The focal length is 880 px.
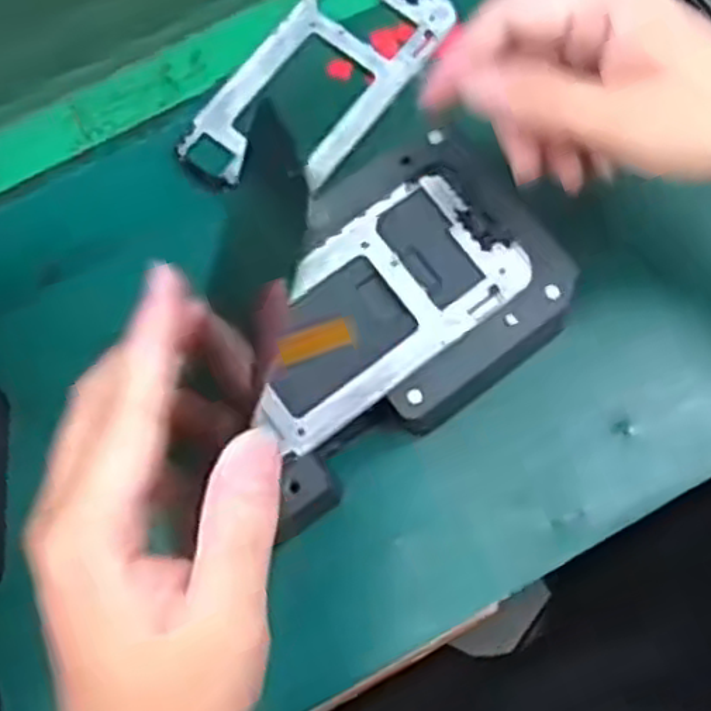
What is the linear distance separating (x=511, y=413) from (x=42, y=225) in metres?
0.261

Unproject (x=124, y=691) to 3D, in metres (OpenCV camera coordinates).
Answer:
(-0.067, 0.101, 0.277)

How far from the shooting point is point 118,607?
27.2 centimetres

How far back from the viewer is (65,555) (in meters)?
0.273

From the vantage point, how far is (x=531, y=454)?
41.7cm

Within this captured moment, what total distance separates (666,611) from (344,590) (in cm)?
20.4

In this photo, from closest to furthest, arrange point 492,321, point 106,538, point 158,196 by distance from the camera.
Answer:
point 106,538 → point 492,321 → point 158,196

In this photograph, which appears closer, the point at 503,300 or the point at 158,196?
the point at 503,300

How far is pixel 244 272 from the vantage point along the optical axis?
0.462 m

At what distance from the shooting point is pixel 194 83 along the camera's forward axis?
49.5 cm

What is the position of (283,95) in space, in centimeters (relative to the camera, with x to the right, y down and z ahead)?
(-3.6, -14.0, 48.4)

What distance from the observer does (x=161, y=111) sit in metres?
0.496

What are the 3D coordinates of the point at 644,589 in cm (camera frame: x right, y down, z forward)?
(17.1, 13.8, 50.0)

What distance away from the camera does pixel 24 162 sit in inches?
19.72

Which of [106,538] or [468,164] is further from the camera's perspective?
[468,164]

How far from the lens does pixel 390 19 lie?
483mm

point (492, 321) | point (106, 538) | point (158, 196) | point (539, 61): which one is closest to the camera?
point (106, 538)

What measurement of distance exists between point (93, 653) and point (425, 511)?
185 millimetres

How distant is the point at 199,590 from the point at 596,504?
0.700 ft

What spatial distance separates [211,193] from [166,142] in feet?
0.131

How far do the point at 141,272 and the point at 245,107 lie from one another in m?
0.103

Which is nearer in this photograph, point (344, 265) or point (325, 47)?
point (344, 265)

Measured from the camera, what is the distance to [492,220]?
403 millimetres
